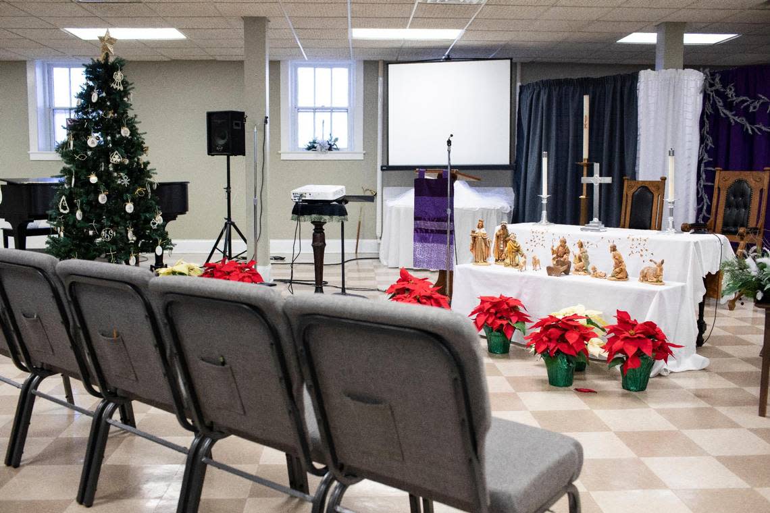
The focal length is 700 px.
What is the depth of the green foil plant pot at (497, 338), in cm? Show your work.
Endpoints: (491, 327), (491, 354)
Real size: about 17.2 cm
Size in pixels = 354 - 327 = 27 px
Depth = focal length * real size / size in pixels = 700 * 17.2 / 27 = 445.9 cm
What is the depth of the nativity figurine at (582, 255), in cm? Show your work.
Endpoints: (581, 240), (580, 274)
Real size: about 22.1 cm
Size in pixels = sqrt((581 - 580)^2 + (274 - 240)^2) = 34 px
Depth = focal length * real size / size in pixels = 700 * 22.1 / 34 = 455.0 cm
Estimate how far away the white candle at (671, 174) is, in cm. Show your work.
Endpoints: (671, 148), (671, 201)
Real size: about 33.8 cm
Size in pixels = 201 - 148 = 53 px
Depth = focal length * real size / size in pixels = 700 * 33.8 / 53 = 446.4 cm
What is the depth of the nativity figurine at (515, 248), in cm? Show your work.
Endpoints: (513, 233), (508, 267)
Real size: about 23.4 cm
Size in pixels = sqrt((513 - 508)^2 + (267 - 233)^2) = 34 px
Depth = focal length * real size / size in pixels = 700 * 23.4 / 34 = 481.8 cm
